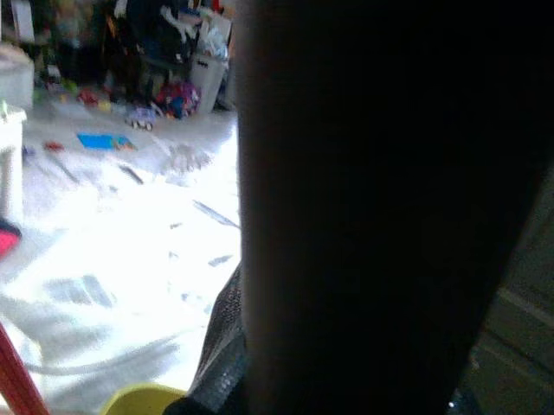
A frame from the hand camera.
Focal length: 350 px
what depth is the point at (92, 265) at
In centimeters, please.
117.4 cm
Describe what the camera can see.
A large dark, blurry shape runs from top to bottom and blocks much of the view. To its left is a bright, overexposed floor with scattered items, and clutter and a pale bin stand at the back. Part of something yellow and part of something red show along the bottom edge.
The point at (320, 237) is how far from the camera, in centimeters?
6.6 cm
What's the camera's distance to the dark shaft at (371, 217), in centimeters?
6.5 cm
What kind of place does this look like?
It looks like a messy indoor room with things scattered over a bright, pale floor.
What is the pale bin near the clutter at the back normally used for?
Holding rubbish or stored items.
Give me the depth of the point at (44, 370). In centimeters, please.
84.5 cm
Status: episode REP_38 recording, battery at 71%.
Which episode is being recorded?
The episode being recorded is REP_38.
